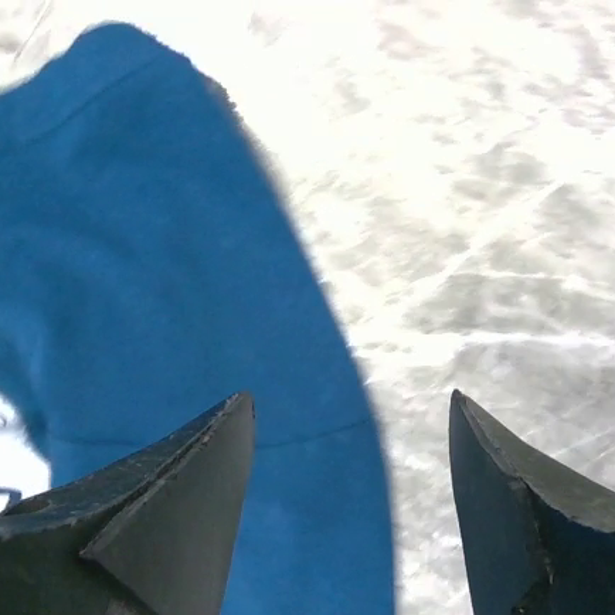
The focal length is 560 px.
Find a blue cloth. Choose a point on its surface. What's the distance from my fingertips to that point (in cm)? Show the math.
Where the fingertips would meet: pixel (348, 406), depth: about 14.9 cm
Blue cloth: pixel (106, 262), depth: about 24.3 cm
Ahead = object depth - fingertip depth = 24.3 - 14.9 = 9.4 cm
Right of the fingertips: about -10.9 cm
Down from the fingertips: about -5.1 cm
Total distance = sqrt(ahead^2 + right^2 + down^2) = sqrt(9.4^2 + (-10.9)^2 + (-5.1)^2) = 15.3 cm
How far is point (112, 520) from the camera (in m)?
0.071
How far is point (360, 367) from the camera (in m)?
0.268
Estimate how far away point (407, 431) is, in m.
0.275
